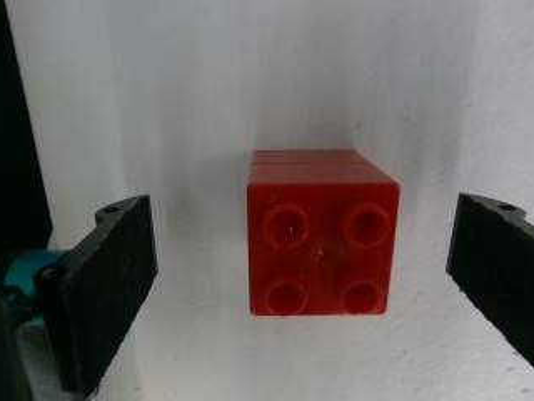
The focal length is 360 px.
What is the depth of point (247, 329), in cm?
13.1
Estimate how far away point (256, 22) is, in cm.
10.0
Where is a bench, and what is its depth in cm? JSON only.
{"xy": [426, 101], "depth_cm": 10.8}
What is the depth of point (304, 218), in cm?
7.4
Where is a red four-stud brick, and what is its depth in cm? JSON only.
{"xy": [321, 244], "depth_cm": 7.7}
